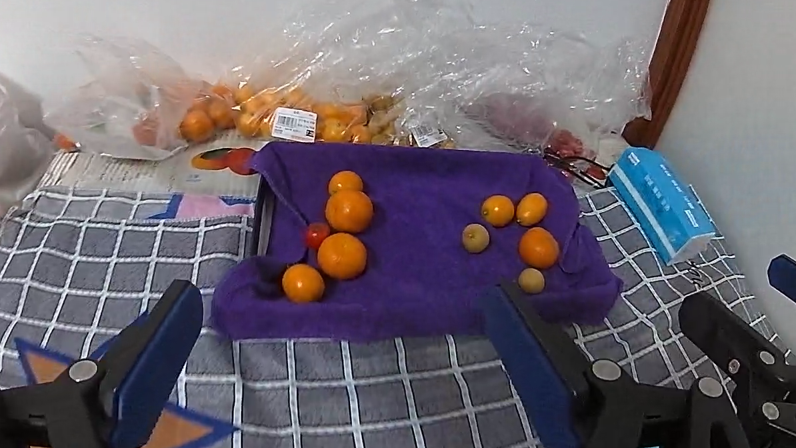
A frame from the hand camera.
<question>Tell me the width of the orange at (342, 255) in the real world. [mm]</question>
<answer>40mm.</answer>
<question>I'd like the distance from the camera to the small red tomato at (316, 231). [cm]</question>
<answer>36cm.</answer>
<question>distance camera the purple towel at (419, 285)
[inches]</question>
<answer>14in.</answer>
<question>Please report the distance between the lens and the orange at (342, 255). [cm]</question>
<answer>33cm.</answer>
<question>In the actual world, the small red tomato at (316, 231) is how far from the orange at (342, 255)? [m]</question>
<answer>0.04m.</answer>
